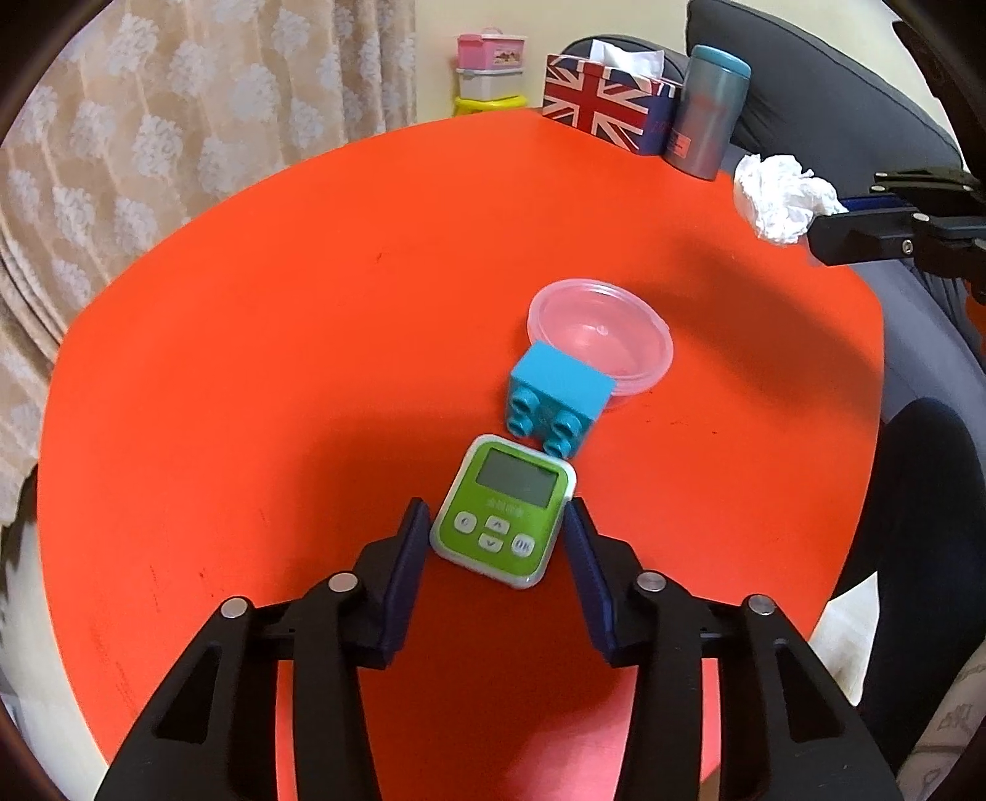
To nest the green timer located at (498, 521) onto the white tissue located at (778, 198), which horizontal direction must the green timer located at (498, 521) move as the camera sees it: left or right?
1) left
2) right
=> 2
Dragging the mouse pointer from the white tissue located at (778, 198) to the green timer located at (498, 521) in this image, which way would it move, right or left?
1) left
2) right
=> 1
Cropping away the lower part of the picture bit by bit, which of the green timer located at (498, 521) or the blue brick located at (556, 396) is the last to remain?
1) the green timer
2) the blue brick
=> 2
